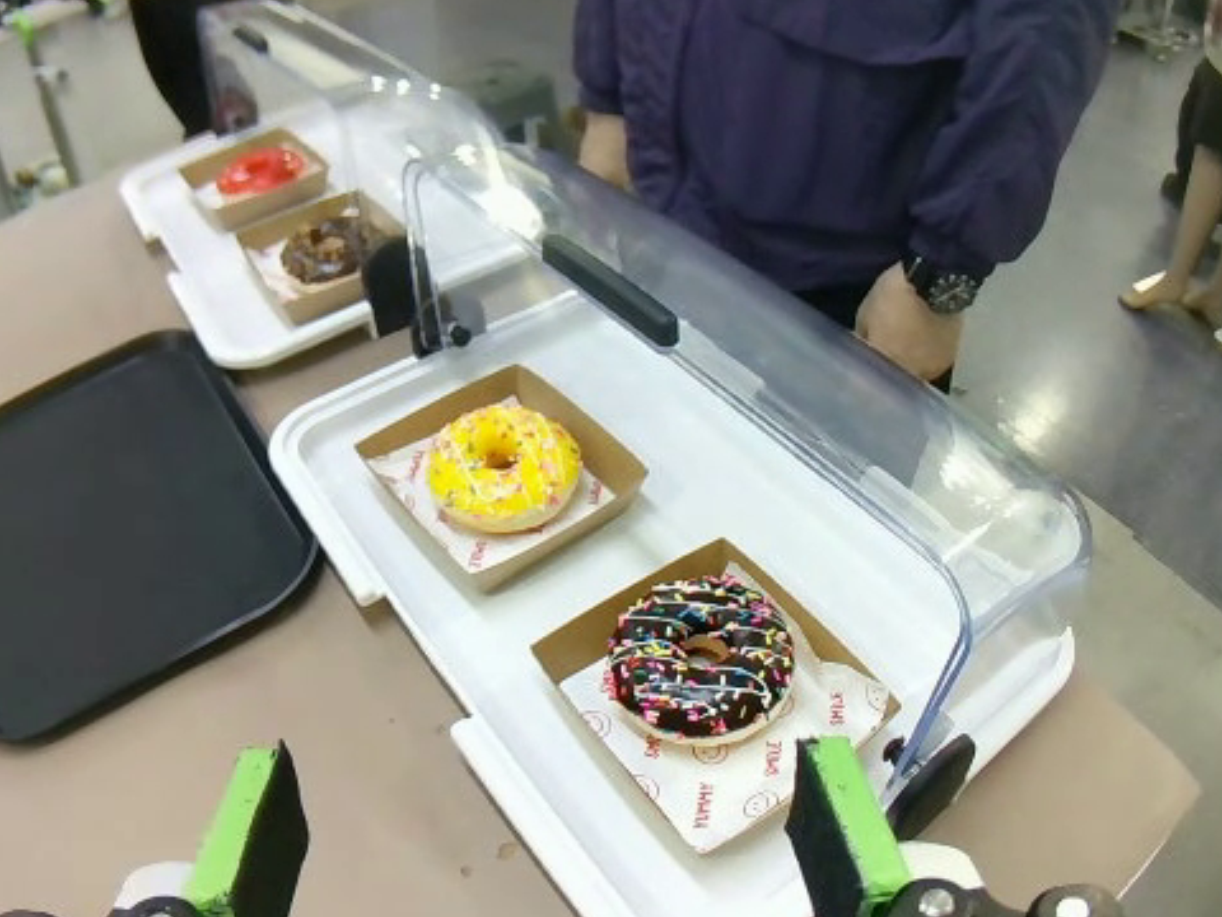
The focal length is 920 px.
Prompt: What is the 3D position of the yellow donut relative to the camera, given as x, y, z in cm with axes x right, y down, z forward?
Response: (-6.1, -0.5, 56.7)

